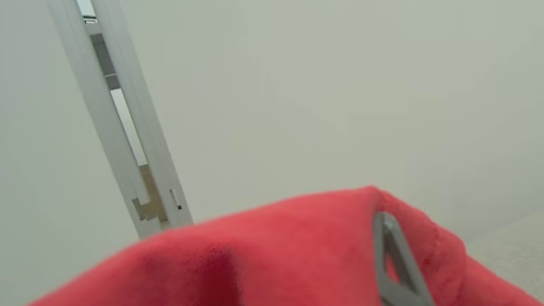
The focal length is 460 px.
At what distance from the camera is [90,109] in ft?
2.280

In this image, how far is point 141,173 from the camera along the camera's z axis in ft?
2.371

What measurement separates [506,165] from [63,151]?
81.8 cm

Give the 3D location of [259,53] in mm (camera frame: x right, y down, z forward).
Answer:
(-17, -156, 746)

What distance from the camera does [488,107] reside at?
87.8 cm

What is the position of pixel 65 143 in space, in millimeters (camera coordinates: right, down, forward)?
(-286, -11, 689)

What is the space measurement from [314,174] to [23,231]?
437 millimetres

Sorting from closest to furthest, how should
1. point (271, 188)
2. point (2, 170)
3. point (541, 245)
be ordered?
point (541, 245) → point (2, 170) → point (271, 188)

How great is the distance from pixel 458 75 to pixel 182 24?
51.0cm

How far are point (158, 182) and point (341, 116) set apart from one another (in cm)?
31.8

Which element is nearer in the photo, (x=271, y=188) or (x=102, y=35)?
(x=102, y=35)

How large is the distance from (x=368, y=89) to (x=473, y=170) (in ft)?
0.960

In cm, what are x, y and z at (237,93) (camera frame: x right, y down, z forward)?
(-5.2, -9.2, 74.3)

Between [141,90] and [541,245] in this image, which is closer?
[541,245]

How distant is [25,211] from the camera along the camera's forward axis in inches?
26.89

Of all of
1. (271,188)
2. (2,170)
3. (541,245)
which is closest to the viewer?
(541,245)

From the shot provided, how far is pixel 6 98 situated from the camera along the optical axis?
66.6 centimetres

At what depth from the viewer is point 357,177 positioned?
79.8 centimetres

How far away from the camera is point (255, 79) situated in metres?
0.748

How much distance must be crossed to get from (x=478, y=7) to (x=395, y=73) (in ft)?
0.738

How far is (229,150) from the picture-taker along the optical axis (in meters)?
0.748

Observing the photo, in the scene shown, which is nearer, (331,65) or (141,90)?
(141,90)

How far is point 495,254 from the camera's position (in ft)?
1.638
